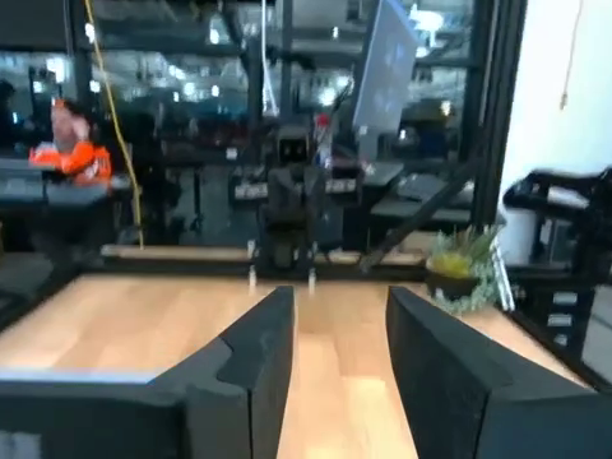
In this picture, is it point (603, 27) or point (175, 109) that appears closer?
point (603, 27)

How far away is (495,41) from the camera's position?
72.4cm

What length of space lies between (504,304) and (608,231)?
0.29 meters

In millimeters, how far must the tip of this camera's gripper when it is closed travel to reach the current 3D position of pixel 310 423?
331

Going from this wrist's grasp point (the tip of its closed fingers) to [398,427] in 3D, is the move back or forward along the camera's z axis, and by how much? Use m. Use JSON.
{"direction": "forward", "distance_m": 0.286}

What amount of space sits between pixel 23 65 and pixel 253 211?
148.67 inches

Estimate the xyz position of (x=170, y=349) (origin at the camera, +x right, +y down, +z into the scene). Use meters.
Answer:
(-0.171, 0.152, 0.514)

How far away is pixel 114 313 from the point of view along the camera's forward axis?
60.9cm

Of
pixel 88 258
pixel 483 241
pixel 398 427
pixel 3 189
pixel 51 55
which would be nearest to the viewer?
pixel 398 427

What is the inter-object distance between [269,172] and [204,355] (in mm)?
530

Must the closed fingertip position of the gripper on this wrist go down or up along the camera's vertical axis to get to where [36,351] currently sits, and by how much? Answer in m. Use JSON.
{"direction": "down", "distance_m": 0.128}

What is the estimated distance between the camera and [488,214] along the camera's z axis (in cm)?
78.0

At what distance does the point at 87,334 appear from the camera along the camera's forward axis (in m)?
0.54

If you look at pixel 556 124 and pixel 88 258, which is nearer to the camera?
pixel 88 258

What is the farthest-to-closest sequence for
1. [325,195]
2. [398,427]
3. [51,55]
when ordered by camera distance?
[51,55]
[325,195]
[398,427]

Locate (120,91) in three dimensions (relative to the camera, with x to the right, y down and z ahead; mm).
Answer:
(-1573, -1172, 3473)

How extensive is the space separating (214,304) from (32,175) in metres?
1.81

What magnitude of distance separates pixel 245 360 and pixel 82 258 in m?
0.83

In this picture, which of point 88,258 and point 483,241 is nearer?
point 483,241

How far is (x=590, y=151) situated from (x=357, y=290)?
7.305ft

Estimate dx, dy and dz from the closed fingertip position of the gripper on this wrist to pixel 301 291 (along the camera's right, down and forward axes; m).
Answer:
(-0.017, 0.090, 0.628)

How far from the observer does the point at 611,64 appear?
2246mm

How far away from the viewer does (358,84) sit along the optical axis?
1205mm

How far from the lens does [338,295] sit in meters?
0.72

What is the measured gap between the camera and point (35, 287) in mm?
639

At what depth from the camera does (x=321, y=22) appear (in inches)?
132.80

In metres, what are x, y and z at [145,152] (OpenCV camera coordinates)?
(-1.382, -0.665, 3.546)
